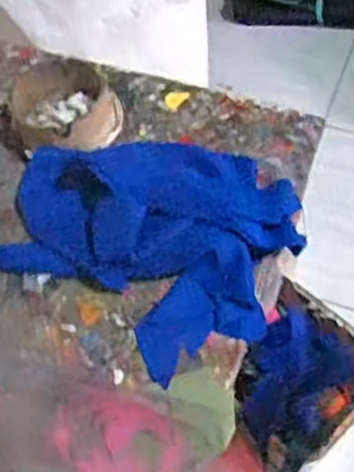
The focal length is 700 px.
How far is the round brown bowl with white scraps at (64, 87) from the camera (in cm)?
61.2
